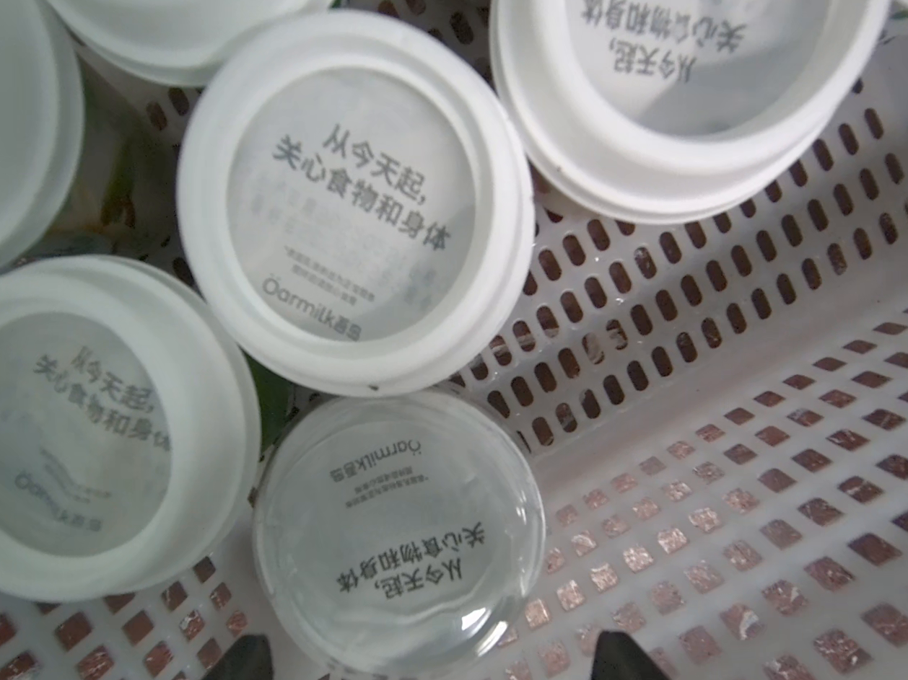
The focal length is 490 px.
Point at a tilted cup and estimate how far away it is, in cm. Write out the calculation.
Pixel: (400, 531)
Edges: (254, 549), (545, 523)
Size in the image = √((545 − 254)² + (549 − 523)²) = 292 px
Actual size ≈ 7.2 cm
Depth = focal length × actual size ÷ size in the image = 490 × 7.2 ÷ 292 = 12.1 cm
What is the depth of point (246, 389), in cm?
10.5
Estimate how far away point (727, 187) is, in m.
0.098
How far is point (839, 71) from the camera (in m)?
0.086
